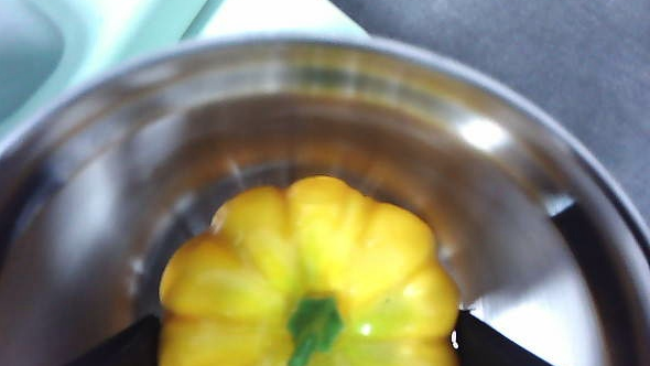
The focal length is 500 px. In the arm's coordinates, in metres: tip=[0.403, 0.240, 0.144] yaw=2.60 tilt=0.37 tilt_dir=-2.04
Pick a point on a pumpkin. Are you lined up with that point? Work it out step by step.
Pumpkin: at (309, 268)
Spot straight below the gripper: (309, 330)
Gap right in the image ≈ 0.000 m
Gap up in the image ≈ 0.017 m
Image right, in the arm's axes = (cos(yaw), sin(yaw)) = (cos(2.60), sin(2.60)) = (-0.857, 0.516)
Image up, in the arm's axes = (-sin(yaw), cos(yaw)) = (-0.516, -0.857)
Move = gap right × image right + gap up × image up = 0.000 × (-0.857, 0.516) + 0.017 × (-0.516, -0.857) = (-0.009, -0.015) m
Goal = tip + move = (0.403, 0.240) + (-0.009, -0.015) = (0.394, 0.225) m
Distance to move = √((-0.009)² + (-0.015)²) = 0.017 m
Lined up (within 0.02 m)? 0.017 < 0.02, so yes
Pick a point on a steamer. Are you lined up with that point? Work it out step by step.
Steamer: at (309, 58)
Spot straight below the gripper: (309, 330)
Gap right in the image ≈ -0.001 m
Gap up in the image ≈ 0.060 m
Image right, in the arm's axes = (cos(yaw), sin(yaw)) = (cos(2.60), sin(2.60)) = (-0.857, 0.516)
Image up, in the arm's axes = (-sin(yaw), cos(yaw)) = (-0.516, -0.857)
Move = gap right × image right + gap up × image up = -0.001 × (-0.857, 0.516) + 0.060 × (-0.516, -0.857) = (-0.030, -0.052) m
Goal = tip + move = (0.403, 0.240) + (-0.030, -0.052) = (0.373, 0.188) m
Distance to move = √((-0.030)² + (-0.052)²) = 0.060 m
Lined up (within 0.02 m)? 0.060 ≥ 0.02, so no
